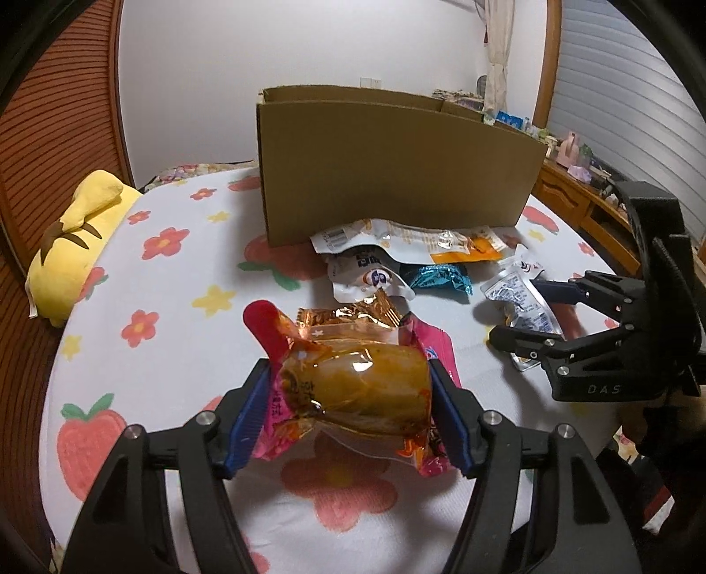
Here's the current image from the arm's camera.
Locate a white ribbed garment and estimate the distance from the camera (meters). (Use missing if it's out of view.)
missing
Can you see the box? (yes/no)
yes
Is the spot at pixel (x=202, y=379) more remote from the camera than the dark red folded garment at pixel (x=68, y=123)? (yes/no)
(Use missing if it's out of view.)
missing
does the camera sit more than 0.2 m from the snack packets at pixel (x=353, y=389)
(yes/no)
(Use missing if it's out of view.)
no
